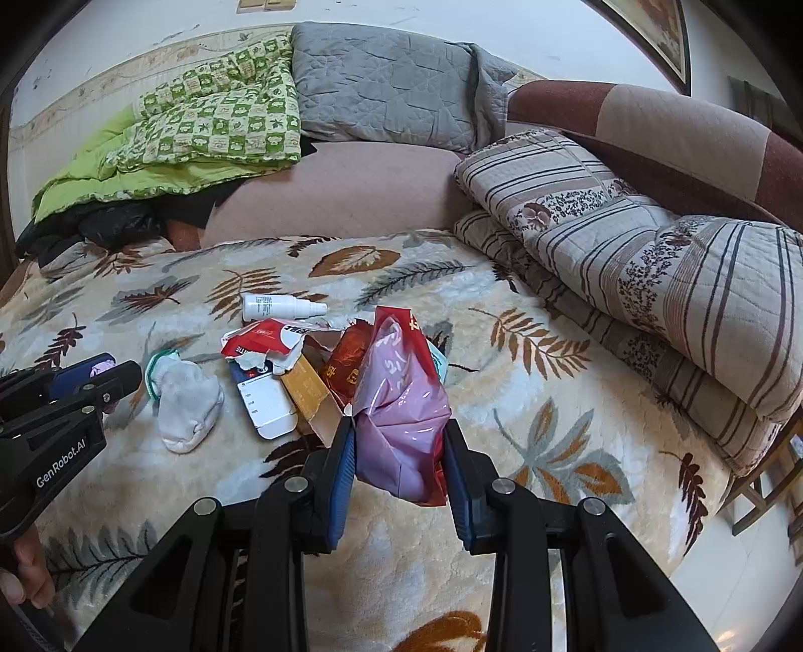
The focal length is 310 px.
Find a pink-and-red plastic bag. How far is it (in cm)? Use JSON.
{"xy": [402, 413], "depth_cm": 10.2}
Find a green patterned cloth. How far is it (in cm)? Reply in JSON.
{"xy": [224, 121], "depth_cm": 41.2}
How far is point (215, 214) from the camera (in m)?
0.504
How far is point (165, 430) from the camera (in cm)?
16.9
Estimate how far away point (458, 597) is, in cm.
13.3
